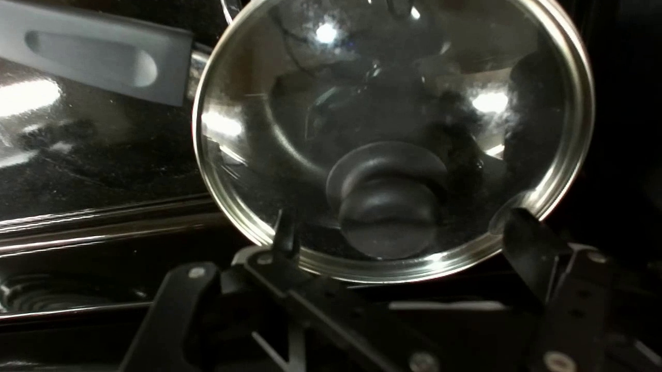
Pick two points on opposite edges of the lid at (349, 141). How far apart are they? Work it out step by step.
Physical size ≈ 18.9 cm
Opposite edges: (195, 141), (589, 141)
Size in pixels = 589 - 195 = 394 px
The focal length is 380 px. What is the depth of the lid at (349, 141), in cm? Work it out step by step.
Distance from the camera = focal length * physical size / size in pixels = 380 * 18.9 / 394 = 18.2 cm
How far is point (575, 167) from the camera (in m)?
0.188
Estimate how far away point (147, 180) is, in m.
0.339
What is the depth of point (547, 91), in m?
0.175
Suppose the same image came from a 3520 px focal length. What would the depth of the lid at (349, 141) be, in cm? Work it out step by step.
Distance from the camera = focal length * physical size / size in pixels = 3520 * 18.9 / 394 = 168.9 cm
